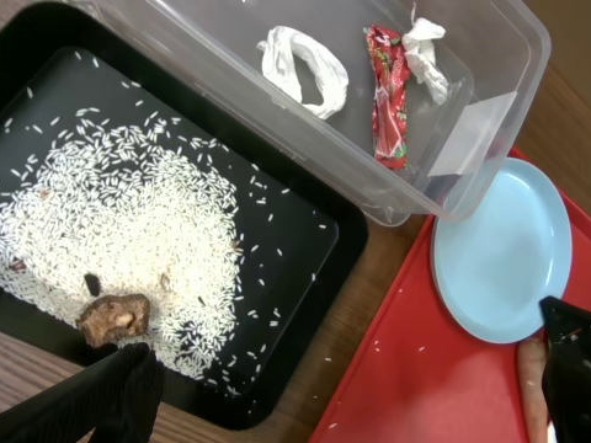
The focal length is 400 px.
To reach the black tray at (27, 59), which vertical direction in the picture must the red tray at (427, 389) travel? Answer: Up.
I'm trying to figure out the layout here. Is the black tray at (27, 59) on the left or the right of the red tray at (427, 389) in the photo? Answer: Left.
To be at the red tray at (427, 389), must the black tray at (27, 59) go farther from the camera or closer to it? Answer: Farther.
